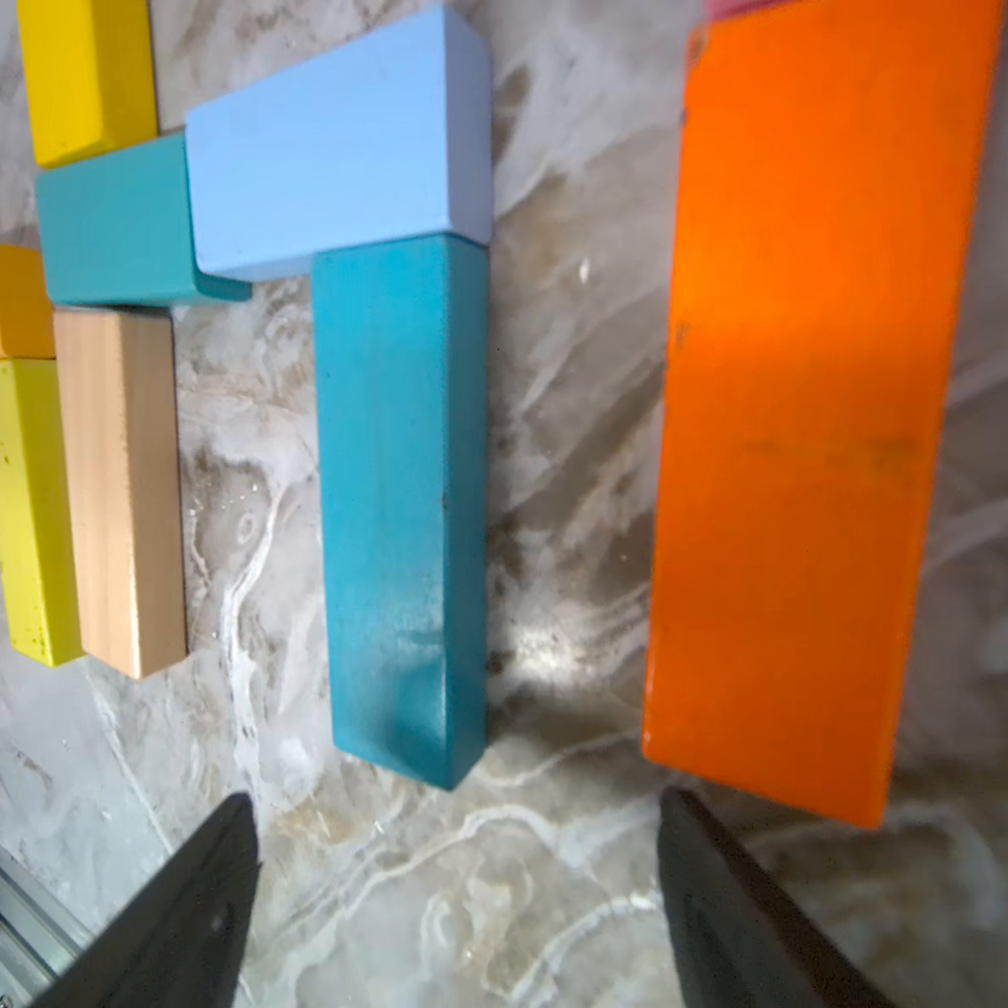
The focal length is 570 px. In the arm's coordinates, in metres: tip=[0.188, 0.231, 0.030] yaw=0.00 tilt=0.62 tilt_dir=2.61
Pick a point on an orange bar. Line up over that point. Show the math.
Orange bar: at (834, 92)
Spot straight below the gripper: (515, 763)
Offset right in the picture ≈ 0.044 m
Offset up in the picture ≈ 0.096 m
Picture right, in the arm's axes = (cos(yaw), sin(yaw)) = (cos(0.00), sin(0.00)) = (1.000, 0.000)
Picture up, in the arm's axes = (-sin(yaw), cos(yaw)) = (0.000, 1.000)
Move = offset right × picture right + offset up × picture up = 0.044 × (1.000, 0.000) + 0.096 × (0.000, 1.000) = (0.044, 0.096) m
New position = tip + move = (0.188, 0.231) + (0.044, 0.096) = (0.232, 0.327) m
Length of the move = √(0.044² + 0.096²) = 0.106 m
Lined up already (within 0.02 m)? 0.106 ≥ 0.02, so no
